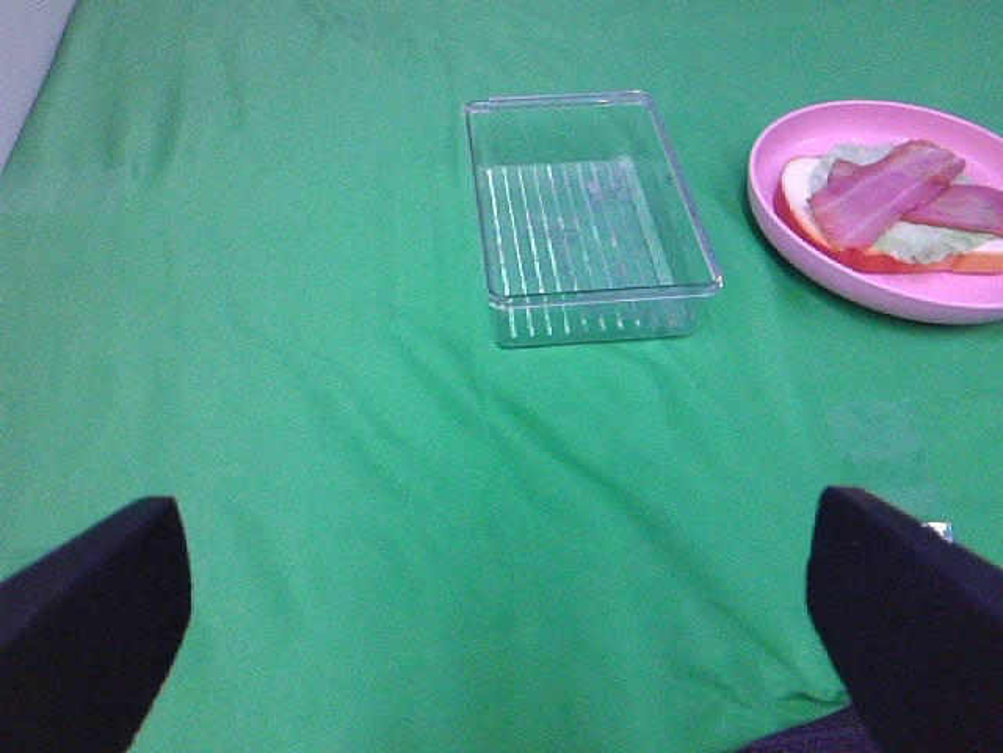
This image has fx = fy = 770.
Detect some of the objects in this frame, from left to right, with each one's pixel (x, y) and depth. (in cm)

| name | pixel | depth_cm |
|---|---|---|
| bacon sandwich | [911, 206] | 49.9 |
| pink bowl | [948, 298] | 48.4 |

